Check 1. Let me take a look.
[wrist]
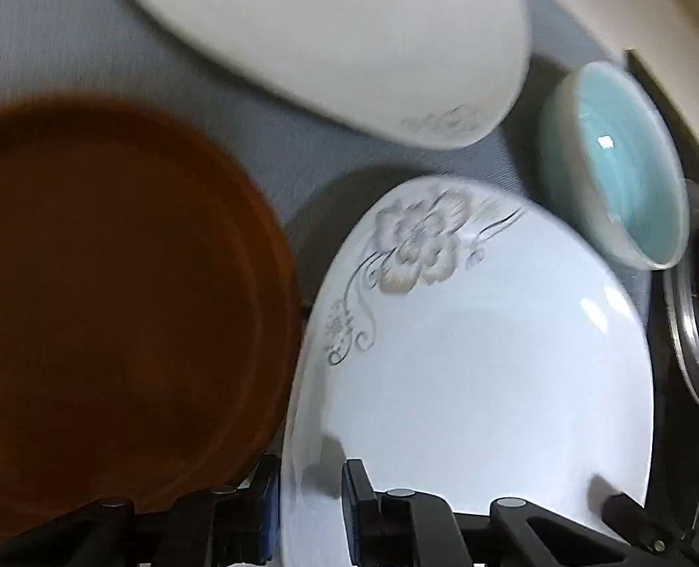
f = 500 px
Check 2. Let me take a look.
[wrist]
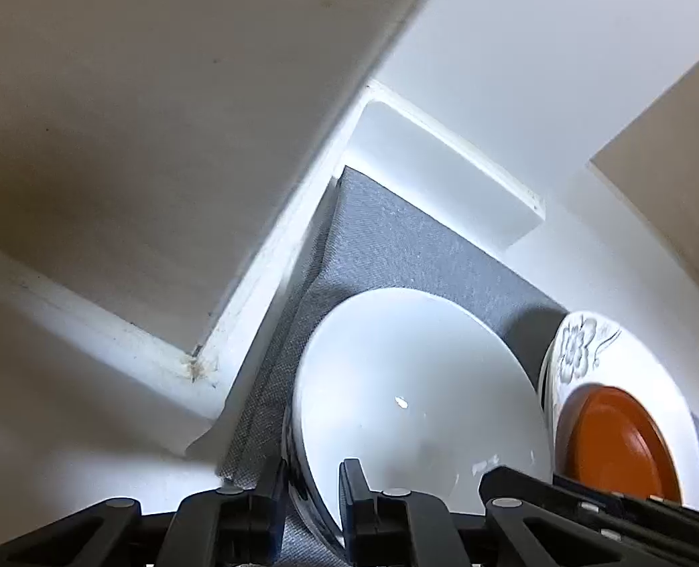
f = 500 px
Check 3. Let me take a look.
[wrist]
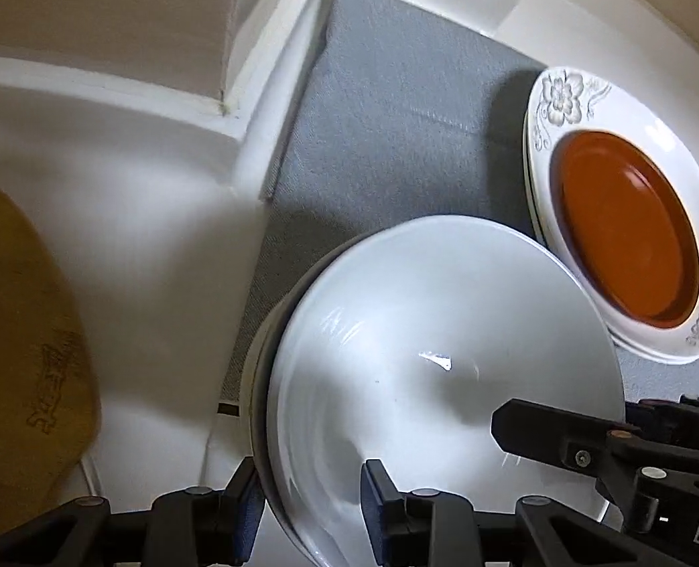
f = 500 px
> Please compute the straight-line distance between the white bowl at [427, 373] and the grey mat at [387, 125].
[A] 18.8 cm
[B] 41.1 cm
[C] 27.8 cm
A
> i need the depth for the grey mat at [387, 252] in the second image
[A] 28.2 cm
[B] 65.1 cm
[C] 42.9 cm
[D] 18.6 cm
A
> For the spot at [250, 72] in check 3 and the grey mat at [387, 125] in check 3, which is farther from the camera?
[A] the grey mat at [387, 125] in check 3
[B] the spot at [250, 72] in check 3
A
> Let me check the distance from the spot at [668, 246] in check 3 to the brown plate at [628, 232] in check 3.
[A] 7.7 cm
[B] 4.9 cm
B
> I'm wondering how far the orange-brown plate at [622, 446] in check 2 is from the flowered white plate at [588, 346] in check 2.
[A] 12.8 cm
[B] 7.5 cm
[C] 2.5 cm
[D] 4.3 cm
B
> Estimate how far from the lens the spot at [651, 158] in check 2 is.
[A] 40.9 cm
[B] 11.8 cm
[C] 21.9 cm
A
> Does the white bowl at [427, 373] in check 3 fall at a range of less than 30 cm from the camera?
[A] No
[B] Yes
B
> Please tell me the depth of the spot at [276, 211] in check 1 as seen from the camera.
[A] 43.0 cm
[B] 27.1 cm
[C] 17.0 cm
C
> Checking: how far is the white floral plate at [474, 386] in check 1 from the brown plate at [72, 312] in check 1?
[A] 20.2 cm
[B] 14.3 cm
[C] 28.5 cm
B
